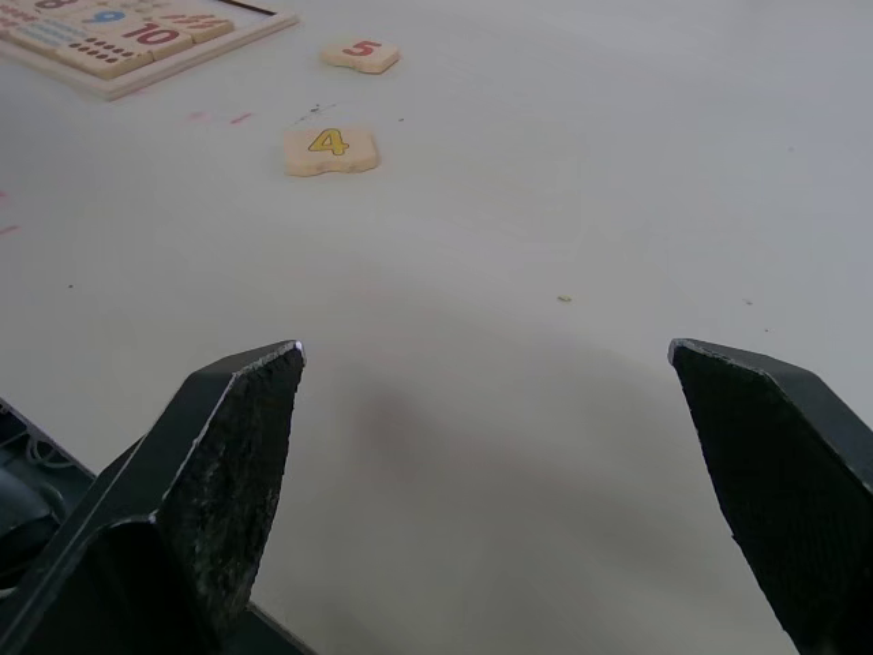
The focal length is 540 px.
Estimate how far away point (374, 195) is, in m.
0.20
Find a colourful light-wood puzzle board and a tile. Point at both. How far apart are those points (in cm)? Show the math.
Colourful light-wood puzzle board: pixel (111, 48), depth ~ 25.4 cm
Tile: pixel (317, 150), depth ~ 20.8 cm
Gap in the image plane ~ 12.9 cm
Depth gap = 25.4 - 20.8 = 4.6 cm
Straight-line distance = sqrt(gap in the image plane**2 + depth gap**2) = sqrt(12.9**2 + 4.6**2) = 13.7 cm
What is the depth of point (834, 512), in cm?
6.1
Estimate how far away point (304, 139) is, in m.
0.21
